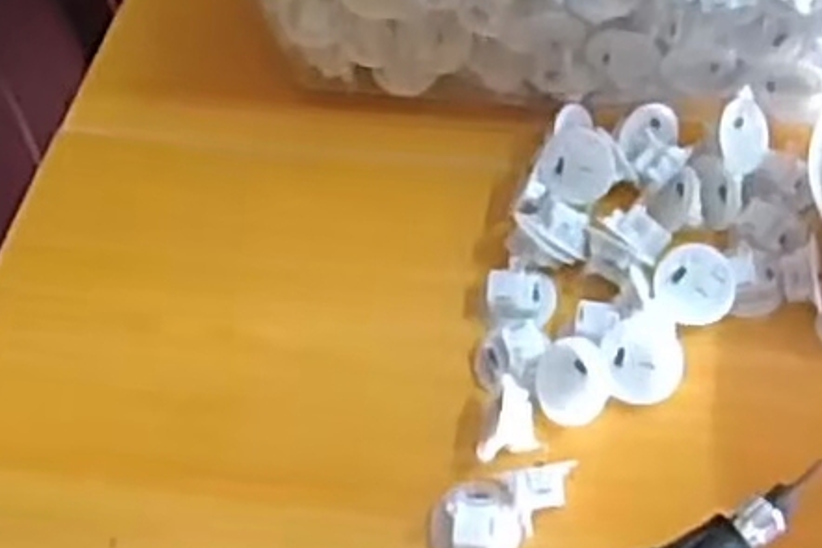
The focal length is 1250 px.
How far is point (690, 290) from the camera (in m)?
0.52
